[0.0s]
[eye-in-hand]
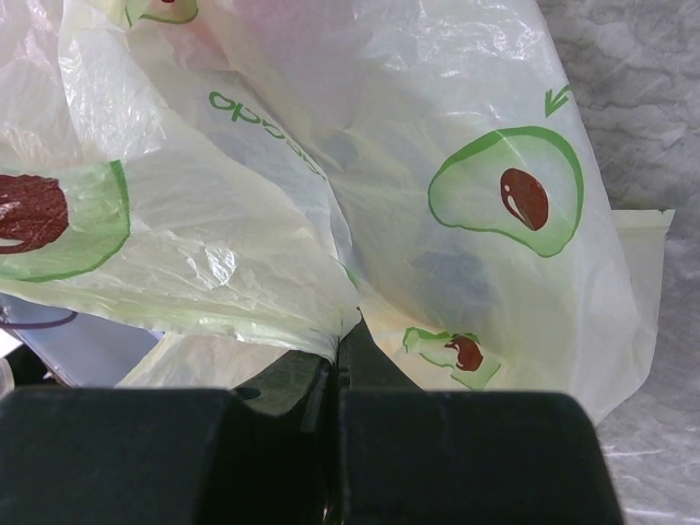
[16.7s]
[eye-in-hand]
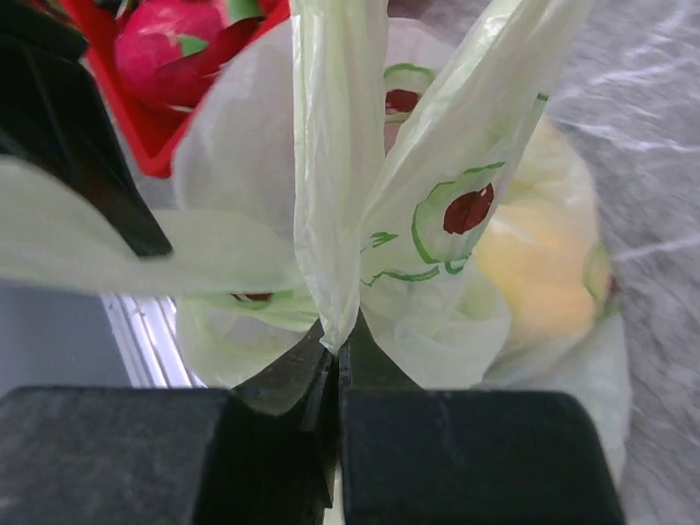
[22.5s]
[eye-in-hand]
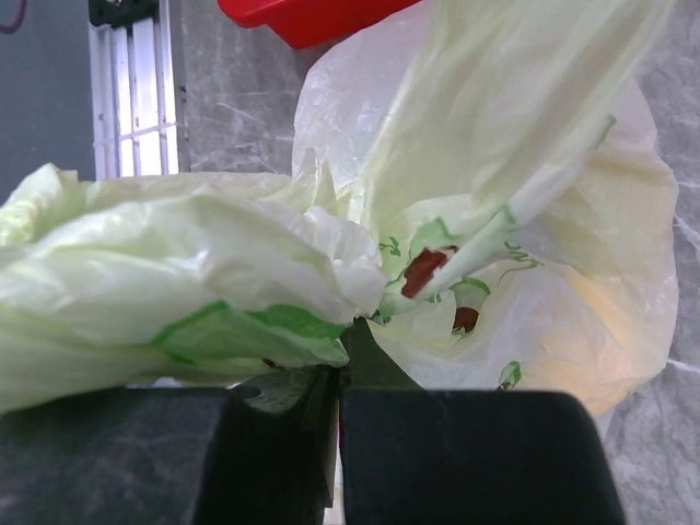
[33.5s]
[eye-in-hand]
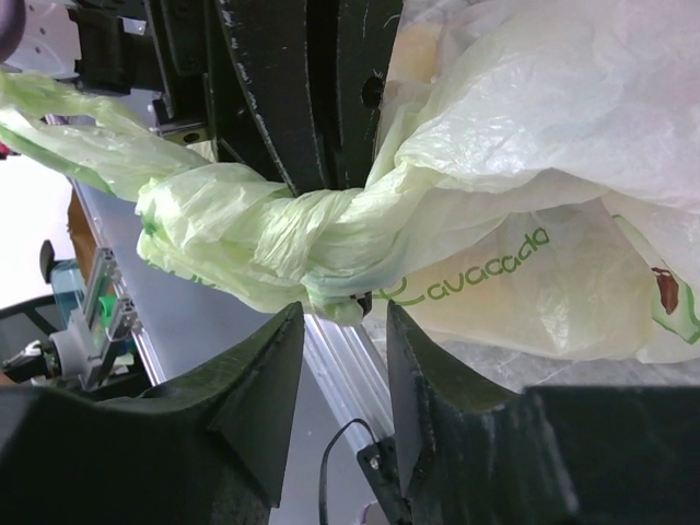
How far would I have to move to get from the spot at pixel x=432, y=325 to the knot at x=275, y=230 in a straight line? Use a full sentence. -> The estimated distance from the knot at x=275, y=230 to the spot at pixel x=432, y=325 is 10.9 cm.
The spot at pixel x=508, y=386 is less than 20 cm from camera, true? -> no
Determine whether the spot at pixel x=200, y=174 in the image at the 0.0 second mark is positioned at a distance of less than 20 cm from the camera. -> yes
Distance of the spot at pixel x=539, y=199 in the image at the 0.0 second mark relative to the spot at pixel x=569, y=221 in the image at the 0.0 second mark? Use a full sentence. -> A straight line from the spot at pixel x=569, y=221 in the image at the 0.0 second mark to the spot at pixel x=539, y=199 in the image at the 0.0 second mark would be 1.5 cm long.
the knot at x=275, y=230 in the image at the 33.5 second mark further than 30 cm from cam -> no
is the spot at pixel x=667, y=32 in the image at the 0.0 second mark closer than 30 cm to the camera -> yes
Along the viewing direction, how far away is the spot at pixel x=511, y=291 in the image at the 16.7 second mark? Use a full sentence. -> The spot at pixel x=511, y=291 in the image at the 16.7 second mark lies at roughly 20.7 cm from the camera.
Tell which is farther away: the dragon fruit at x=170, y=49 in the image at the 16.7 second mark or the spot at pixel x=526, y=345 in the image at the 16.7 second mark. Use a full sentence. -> Comparing the dragon fruit at x=170, y=49 in the image at the 16.7 second mark with the spot at pixel x=526, y=345 in the image at the 16.7 second mark, the object at greater depth is the dragon fruit at x=170, y=49 in the image at the 16.7 second mark.
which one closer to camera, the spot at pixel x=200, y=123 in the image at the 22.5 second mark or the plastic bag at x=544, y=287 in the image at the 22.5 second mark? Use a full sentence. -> Of the spot at pixel x=200, y=123 in the image at the 22.5 second mark and the plastic bag at x=544, y=287 in the image at the 22.5 second mark, the camera is closer to the plastic bag at x=544, y=287 in the image at the 22.5 second mark.
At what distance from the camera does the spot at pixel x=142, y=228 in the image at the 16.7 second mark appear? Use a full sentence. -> Relative to the camera, the spot at pixel x=142, y=228 in the image at the 16.7 second mark sits at a depth of 15.2 cm.
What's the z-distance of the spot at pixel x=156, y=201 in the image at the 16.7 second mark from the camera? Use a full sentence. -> The depth of the spot at pixel x=156, y=201 in the image at the 16.7 second mark is 43.7 cm.
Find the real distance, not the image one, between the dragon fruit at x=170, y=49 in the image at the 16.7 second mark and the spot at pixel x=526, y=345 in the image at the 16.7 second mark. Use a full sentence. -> Measured in 3D, the distance from the dragon fruit at x=170, y=49 in the image at the 16.7 second mark to the spot at pixel x=526, y=345 in the image at the 16.7 second mark is 31.0 cm.
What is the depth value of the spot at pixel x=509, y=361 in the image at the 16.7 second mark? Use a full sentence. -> The z-distance from the camera to the spot at pixel x=509, y=361 in the image at the 16.7 second mark is 21.9 cm.
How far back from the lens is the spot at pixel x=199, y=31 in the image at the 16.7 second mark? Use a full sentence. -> The spot at pixel x=199, y=31 in the image at the 16.7 second mark lies at roughly 31.0 cm from the camera.
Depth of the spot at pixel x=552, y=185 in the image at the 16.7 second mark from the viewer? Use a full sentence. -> The spot at pixel x=552, y=185 in the image at the 16.7 second mark sits 21.8 cm from the camera.
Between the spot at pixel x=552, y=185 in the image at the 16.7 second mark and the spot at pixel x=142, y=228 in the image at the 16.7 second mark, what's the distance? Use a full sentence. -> The distance of the spot at pixel x=552, y=185 in the image at the 16.7 second mark from the spot at pixel x=142, y=228 in the image at the 16.7 second mark is about 19.0 cm.
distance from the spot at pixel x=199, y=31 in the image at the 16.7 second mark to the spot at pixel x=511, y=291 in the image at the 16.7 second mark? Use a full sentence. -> The distance separating the spot at pixel x=199, y=31 in the image at the 16.7 second mark and the spot at pixel x=511, y=291 in the image at the 16.7 second mark is roughly 28.2 cm.
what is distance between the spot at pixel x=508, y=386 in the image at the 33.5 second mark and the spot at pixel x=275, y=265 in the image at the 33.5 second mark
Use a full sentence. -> The vector from the spot at pixel x=508, y=386 in the image at the 33.5 second mark to the spot at pixel x=275, y=265 in the image at the 33.5 second mark has a length of 24.3 cm.
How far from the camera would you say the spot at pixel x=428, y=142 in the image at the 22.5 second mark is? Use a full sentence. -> The spot at pixel x=428, y=142 in the image at the 22.5 second mark sits 14.7 cm from the camera.
